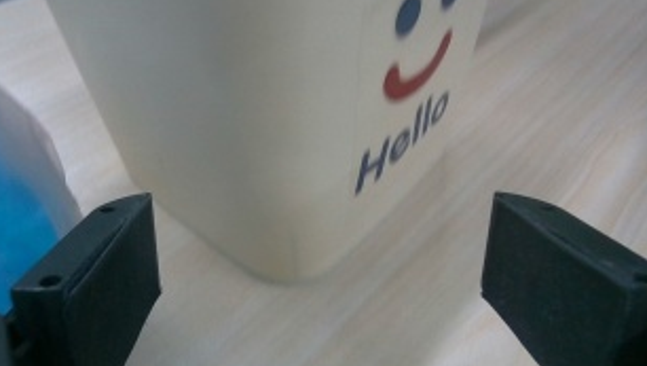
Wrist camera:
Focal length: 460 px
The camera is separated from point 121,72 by 16.5 cm.
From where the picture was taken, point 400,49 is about 15.1 cm away.
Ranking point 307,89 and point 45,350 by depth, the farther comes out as point 307,89.
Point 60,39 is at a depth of 37.0 cm.
